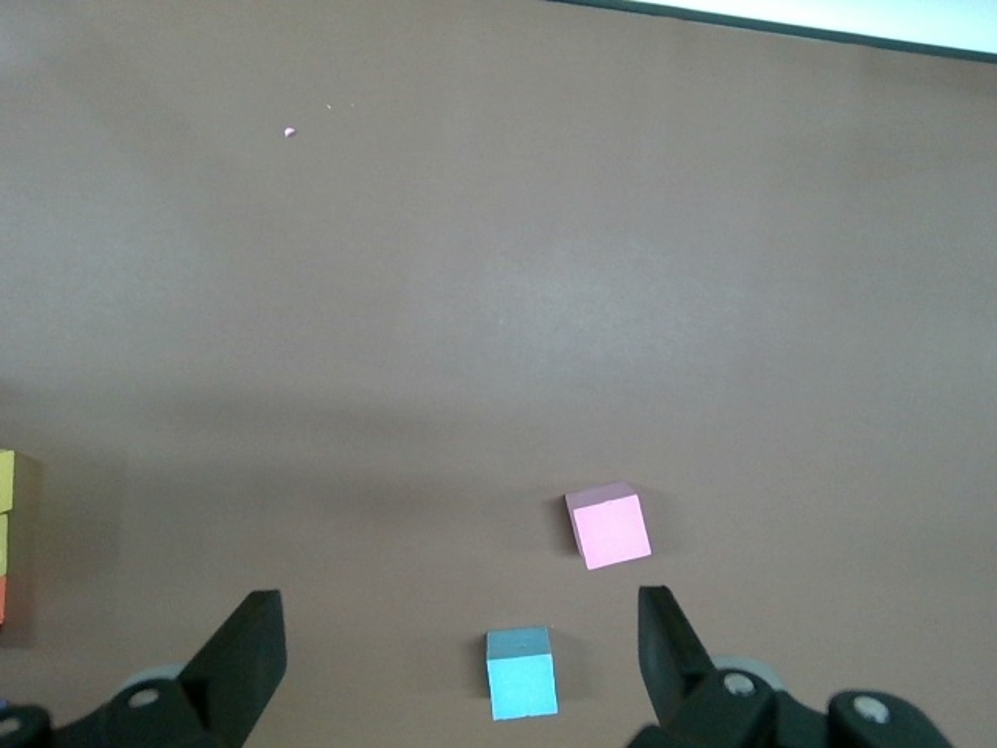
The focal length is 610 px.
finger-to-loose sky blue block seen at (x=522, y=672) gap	45 cm
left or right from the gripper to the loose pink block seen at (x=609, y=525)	Right
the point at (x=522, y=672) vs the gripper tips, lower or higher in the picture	Lower
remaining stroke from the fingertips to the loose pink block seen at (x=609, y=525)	38 cm
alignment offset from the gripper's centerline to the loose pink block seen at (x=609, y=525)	Right by 11 cm and down by 12 cm
